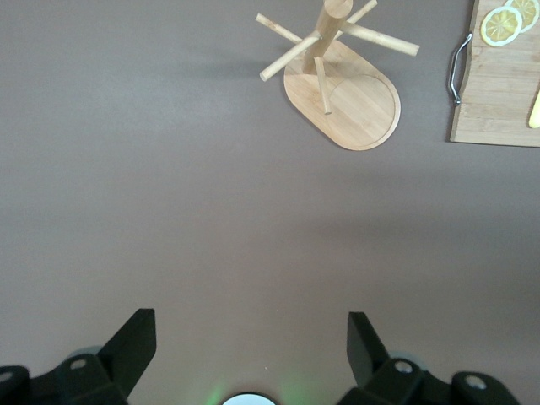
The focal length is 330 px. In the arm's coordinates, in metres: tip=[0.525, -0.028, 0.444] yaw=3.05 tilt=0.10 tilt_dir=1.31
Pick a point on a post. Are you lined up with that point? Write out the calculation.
Post: at (332, 21)
Going straight down, the gripper lands at: (271, 194)
Gap right in the image ≈ 0.065 m
Gap up in the image ≈ 0.198 m
Image right, in the arm's axes = (cos(yaw), sin(yaw)) = (cos(3.05), sin(3.05)) = (-0.996, 0.091)
Image up, in the arm's axes = (-sin(yaw), cos(yaw)) = (-0.091, -0.996)
Move = gap right * image right + gap up * image up = 0.065 * (-0.996, 0.091) + 0.198 * (-0.091, -0.996) = (-0.083, -0.191) m
Target = tip + move = (0.525, -0.028) + (-0.083, -0.191) = (0.442, -0.219) m
Length of the move = sqrt((-0.083)^2 + (-0.191)^2) = 0.208 m
Lined up (within 0.02 m)? 0.208 >= 0.02, so no
